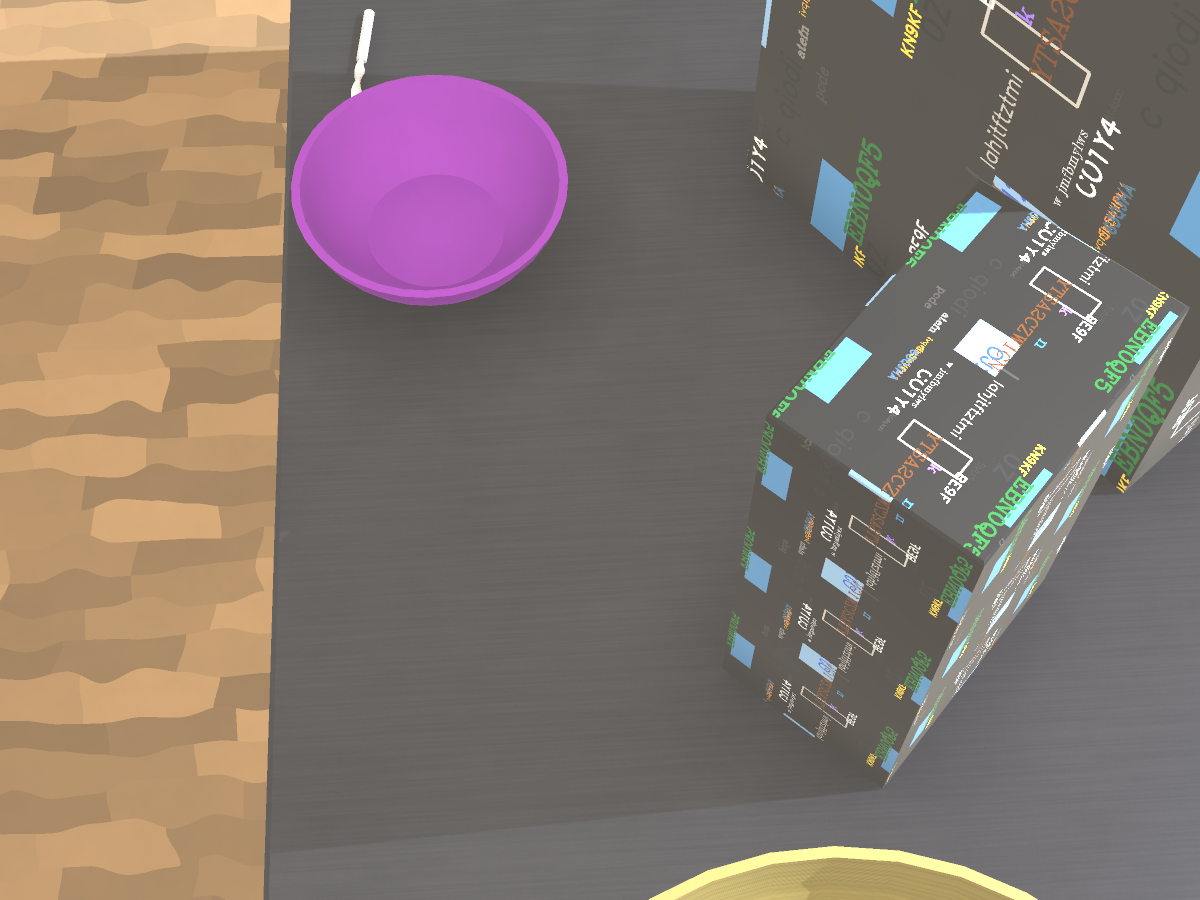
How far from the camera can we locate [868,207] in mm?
616

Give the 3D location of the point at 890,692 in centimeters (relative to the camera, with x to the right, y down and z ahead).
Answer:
(8.1, 6.7, 49.5)

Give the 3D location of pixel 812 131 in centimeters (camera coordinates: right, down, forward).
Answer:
(7.3, -11.0, 61.4)

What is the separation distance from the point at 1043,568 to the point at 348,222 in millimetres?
272

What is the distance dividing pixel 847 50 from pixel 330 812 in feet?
0.948

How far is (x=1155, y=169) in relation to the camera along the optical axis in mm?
490

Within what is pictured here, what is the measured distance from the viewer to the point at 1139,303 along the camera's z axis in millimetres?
442

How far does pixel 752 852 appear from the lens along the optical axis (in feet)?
1.779

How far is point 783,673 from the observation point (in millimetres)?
538

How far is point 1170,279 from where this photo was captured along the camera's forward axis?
51.4cm

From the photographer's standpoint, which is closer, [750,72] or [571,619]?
[571,619]

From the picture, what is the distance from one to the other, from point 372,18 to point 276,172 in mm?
922

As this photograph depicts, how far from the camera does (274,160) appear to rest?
1.600m

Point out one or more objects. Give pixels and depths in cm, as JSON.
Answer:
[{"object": "box", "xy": [935, 473], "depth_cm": 41.9}]

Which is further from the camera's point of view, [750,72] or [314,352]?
[750,72]

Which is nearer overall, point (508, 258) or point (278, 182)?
point (508, 258)

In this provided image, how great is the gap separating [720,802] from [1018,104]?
0.228 metres

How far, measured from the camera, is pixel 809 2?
569 mm
